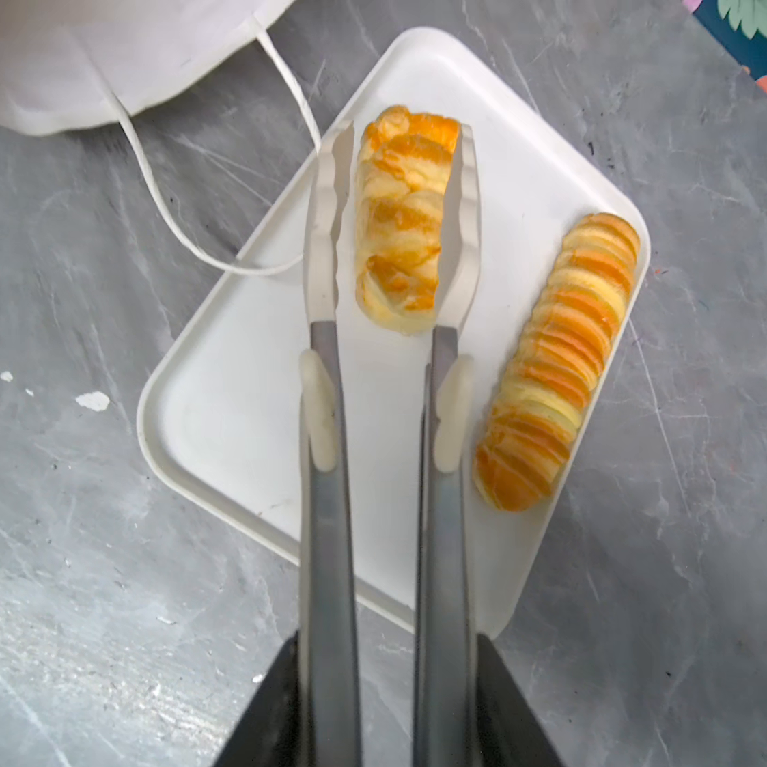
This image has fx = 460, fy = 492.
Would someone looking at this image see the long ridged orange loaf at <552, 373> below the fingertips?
No.
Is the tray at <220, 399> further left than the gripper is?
Yes
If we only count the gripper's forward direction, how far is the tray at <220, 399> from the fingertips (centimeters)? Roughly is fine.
About 15 cm along the axis.
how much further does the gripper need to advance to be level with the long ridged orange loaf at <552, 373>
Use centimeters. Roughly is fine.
Still 18 cm.
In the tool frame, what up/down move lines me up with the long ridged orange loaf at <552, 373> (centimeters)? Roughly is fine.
Move 2 cm down.
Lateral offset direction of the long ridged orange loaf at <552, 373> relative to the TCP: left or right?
Right for the long ridged orange loaf at <552, 373>.
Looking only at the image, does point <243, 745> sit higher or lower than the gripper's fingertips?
Point <243, 745> is lower in the image.
